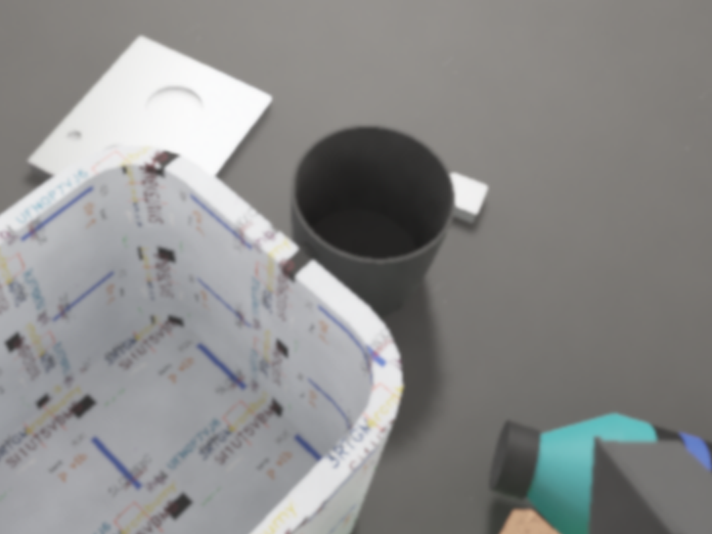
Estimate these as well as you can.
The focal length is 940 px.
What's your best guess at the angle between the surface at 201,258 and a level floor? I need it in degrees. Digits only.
90
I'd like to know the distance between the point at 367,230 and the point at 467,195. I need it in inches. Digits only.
2.2
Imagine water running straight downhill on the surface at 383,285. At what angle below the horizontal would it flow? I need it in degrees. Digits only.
86
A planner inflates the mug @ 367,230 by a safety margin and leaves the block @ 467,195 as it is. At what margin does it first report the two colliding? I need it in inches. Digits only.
0.9
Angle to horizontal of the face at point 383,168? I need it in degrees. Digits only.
86
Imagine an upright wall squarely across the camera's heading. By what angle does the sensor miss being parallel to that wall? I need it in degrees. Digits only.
60
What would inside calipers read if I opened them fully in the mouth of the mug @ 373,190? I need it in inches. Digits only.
2.8
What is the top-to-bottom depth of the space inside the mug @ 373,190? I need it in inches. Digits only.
2.5
